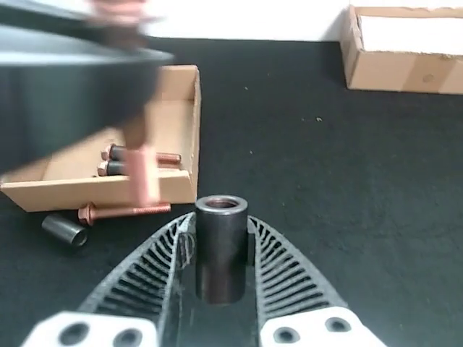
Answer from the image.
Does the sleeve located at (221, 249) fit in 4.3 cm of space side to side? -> yes
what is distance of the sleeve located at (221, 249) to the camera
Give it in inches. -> 4.8 in
